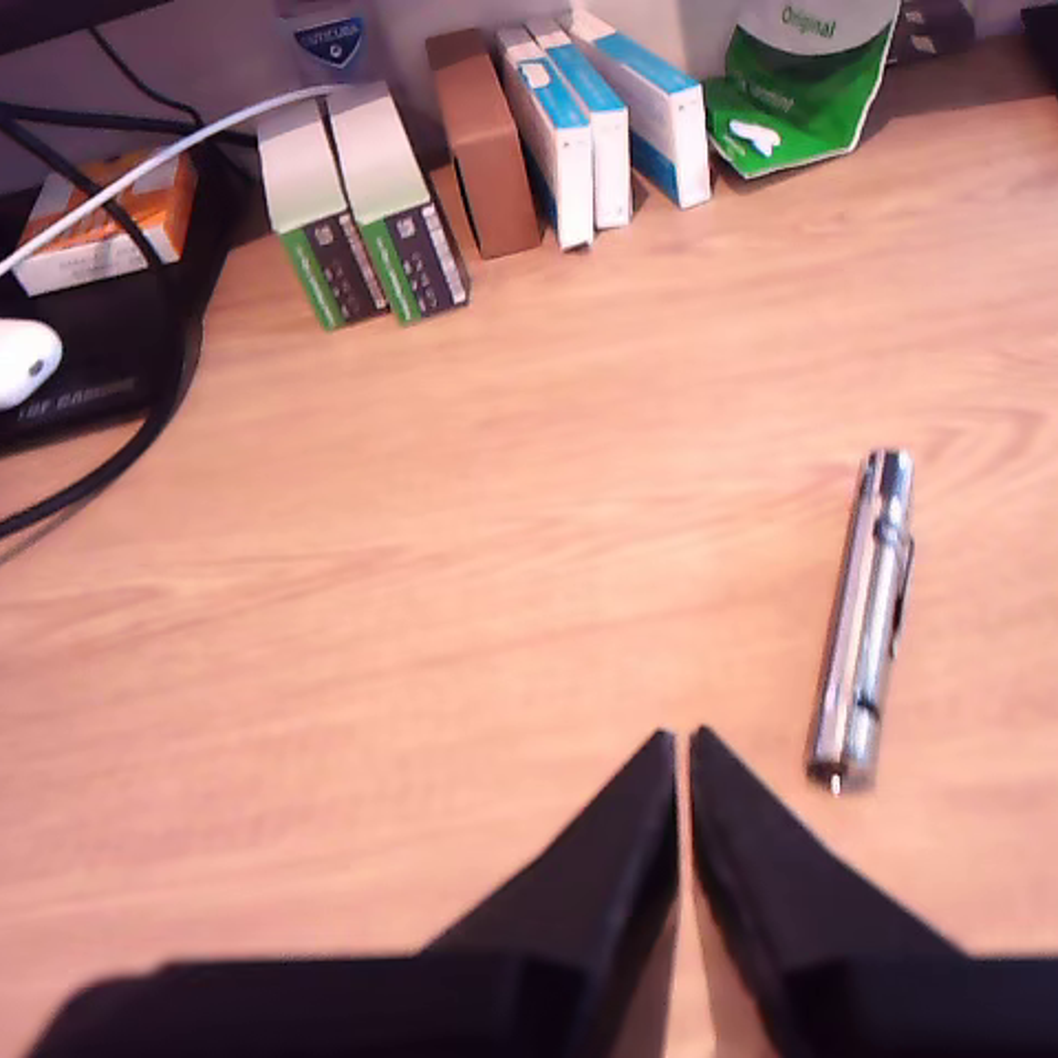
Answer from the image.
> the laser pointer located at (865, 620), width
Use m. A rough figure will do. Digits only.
0.02
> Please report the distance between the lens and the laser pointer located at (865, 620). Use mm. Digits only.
256
